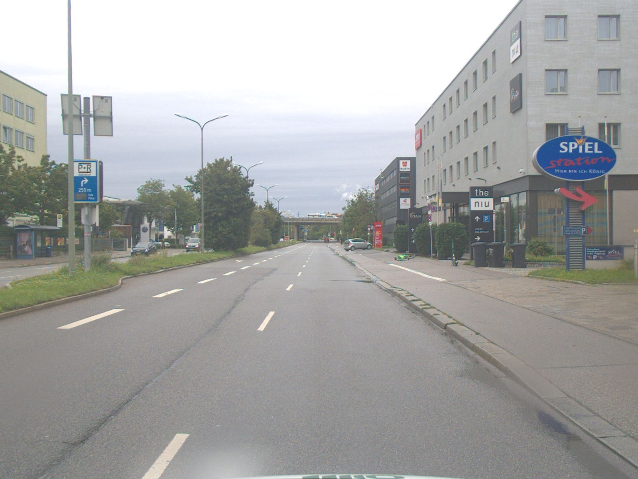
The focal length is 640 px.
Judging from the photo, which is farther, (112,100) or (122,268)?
(122,268)

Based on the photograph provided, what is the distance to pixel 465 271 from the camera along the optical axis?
26392 mm

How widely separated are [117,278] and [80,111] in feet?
20.1

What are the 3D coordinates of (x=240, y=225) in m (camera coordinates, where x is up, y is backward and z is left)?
(1.21, -56.89, 6.95)

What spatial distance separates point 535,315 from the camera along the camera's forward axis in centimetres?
1165

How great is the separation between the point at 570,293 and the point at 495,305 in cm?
258

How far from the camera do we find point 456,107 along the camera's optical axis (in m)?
59.2

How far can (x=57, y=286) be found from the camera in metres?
15.9

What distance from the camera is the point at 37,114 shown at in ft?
261

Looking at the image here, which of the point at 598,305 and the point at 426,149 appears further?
the point at 426,149

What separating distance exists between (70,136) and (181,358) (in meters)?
13.1

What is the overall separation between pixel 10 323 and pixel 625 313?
1092 centimetres

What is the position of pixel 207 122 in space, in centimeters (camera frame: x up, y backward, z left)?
(843, -4884, 847)

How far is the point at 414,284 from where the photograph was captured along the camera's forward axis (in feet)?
68.9

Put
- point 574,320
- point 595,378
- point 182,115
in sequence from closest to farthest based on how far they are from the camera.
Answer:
1. point 595,378
2. point 574,320
3. point 182,115

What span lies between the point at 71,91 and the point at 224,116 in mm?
30002

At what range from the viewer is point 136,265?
99.4ft

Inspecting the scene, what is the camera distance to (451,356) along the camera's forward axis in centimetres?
849

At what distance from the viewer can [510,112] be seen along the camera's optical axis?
140 feet

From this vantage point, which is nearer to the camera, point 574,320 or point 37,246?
point 574,320

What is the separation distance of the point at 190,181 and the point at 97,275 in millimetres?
38752

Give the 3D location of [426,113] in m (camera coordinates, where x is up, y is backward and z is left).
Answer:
(14.11, -75.75, -12.60)

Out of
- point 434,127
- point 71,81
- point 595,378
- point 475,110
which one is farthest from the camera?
point 434,127
